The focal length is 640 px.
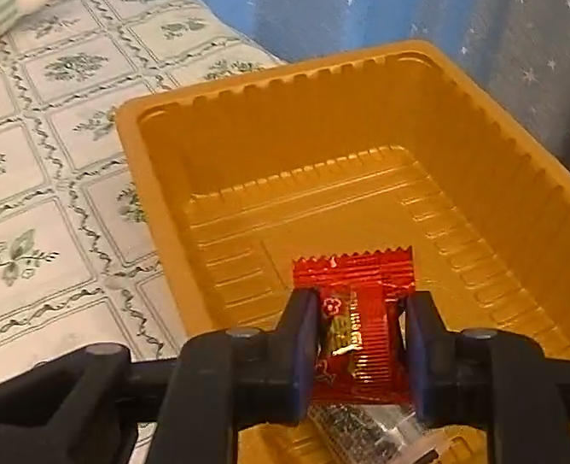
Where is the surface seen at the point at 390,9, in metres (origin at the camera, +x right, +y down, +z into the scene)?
(0.169, -0.362, 0.990)

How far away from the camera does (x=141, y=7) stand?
21.94 inches

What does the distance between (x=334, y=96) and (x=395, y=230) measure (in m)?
0.093

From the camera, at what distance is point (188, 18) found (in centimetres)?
54.0

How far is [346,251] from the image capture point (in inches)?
14.54

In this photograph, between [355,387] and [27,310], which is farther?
[27,310]

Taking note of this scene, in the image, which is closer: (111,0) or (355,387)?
(355,387)

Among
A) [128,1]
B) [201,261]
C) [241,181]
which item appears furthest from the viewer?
[128,1]

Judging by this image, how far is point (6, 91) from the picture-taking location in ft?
1.535

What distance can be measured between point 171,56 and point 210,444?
1.513 ft

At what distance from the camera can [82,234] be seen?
14.71 inches

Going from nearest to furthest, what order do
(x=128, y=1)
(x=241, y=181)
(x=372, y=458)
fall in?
(x=372, y=458) < (x=241, y=181) < (x=128, y=1)

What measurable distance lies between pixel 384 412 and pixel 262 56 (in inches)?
12.45

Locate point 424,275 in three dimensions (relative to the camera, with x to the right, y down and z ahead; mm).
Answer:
(79, 26, 359)

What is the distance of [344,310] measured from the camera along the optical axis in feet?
0.501

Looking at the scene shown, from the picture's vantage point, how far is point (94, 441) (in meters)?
0.082

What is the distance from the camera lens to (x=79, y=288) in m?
0.347

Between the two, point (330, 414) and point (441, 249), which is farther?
point (441, 249)

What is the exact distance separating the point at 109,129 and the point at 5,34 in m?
0.197

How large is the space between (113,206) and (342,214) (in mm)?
142

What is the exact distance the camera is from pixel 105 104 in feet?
1.493

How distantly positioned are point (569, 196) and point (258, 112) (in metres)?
0.188

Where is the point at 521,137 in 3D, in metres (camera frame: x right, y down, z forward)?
(0.133, -0.052, 0.341)
